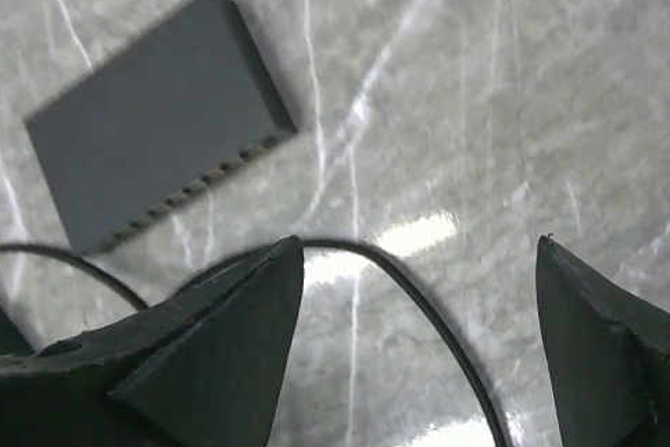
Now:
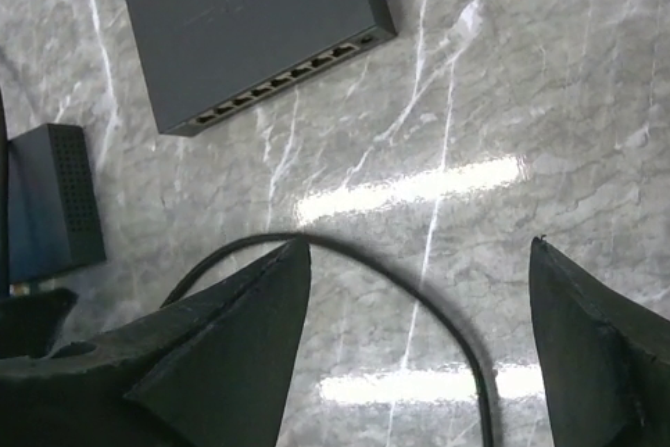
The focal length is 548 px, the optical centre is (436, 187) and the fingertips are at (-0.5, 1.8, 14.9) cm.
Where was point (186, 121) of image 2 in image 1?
[102, 239]
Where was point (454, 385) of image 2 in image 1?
out of view
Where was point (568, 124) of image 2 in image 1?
[460, 190]
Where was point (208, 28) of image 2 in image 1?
[115, 148]
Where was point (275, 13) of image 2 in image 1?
[179, 126]
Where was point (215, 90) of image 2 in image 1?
[129, 206]
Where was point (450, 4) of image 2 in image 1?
[341, 99]
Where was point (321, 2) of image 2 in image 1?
[222, 112]
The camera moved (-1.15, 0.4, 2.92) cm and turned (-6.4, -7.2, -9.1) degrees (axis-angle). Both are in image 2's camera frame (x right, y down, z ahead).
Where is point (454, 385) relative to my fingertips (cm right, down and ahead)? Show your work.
Match in image 1: out of view, so can't triangulate
Depth ≈ 28.7 cm
Right of the camera = (x - centre x) · depth / focal length = (454 - 436) · 28.7 / 548 = 0.9 cm
Down from the camera = (y - centre y) · depth / focal length = (385 - 187) · 28.7 / 548 = 10.4 cm
Offset = (right, down, depth) - fingertips = (0.9, 10.4, 28.7) - (-0.5, 1.8, 14.9) = (1.4, 8.6, 13.8) cm
Between the fingers? no
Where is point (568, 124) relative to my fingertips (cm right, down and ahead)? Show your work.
Match in image 1: (460, 190)
Lens distortion: small
With the camera's turn undone = (460, 190) rotated by (6.4, 7.2, 9.1) degrees = (534, 138)
Shift in x = 534 - 568 = -34 px
Pixels from centre = 534 - 436 = 98 px
Depth = (focal length · move right - pixels from centre · move ahead) / shift = (548 · (-1.15) - 98 · 2.92) / (-34) = (-630.2 - 286.16) / (-34) = -916.36 / (-34) = 27.0 cm
Right of the camera = (x - centre x) · depth / focal length = (568 - 436) · 27.0 / 548 = 6.5 cm
Down from the camera = (y - centre y) · depth / focal length = (124 - 187) · 27.0 / 548 = -3.1 cm
Offset = (right, down, depth) - fingertips = (6.5, -3.1, 27.0) - (-0.5, 1.8, 14.9) = (7.0, -4.9, 12.1) cm
Between the fingers? no
